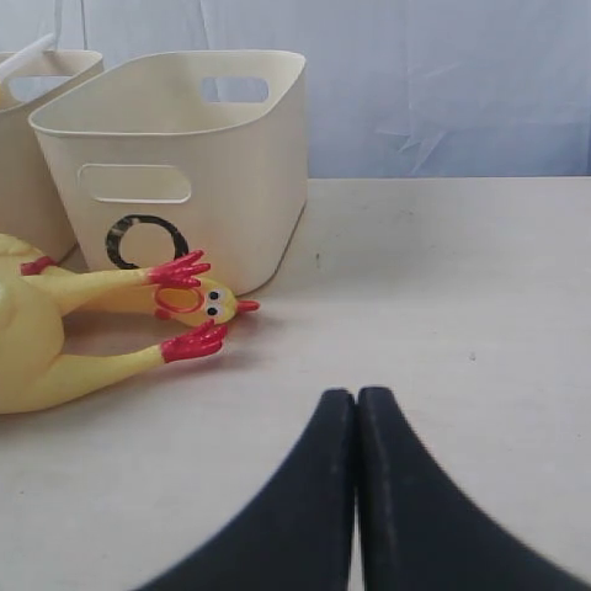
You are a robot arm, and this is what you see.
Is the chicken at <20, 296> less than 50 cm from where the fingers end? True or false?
true
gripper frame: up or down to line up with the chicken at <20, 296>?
down
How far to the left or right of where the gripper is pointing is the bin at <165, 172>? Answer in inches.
left by 5.5 in
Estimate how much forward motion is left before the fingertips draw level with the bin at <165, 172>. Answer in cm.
35.4 cm
